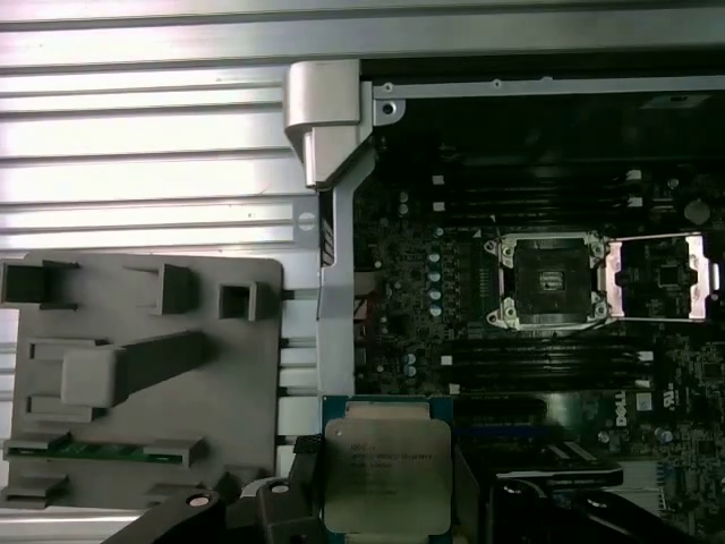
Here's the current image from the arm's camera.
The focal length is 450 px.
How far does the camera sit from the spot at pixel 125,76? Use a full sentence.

The distance from the camera to the spot at pixel 125,76 is 385 millimeters.

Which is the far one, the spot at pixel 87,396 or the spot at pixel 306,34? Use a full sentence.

As for the spot at pixel 87,396 and the spot at pixel 306,34, the farther away is the spot at pixel 306,34.

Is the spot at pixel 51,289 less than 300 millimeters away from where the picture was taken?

no

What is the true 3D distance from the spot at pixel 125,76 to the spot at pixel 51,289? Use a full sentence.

The distance of the spot at pixel 125,76 from the spot at pixel 51,289 is about 192 millimeters.

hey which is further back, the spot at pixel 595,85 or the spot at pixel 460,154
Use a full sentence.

Between the spot at pixel 595,85 and the spot at pixel 460,154, the object deeper in the scene is the spot at pixel 460,154.

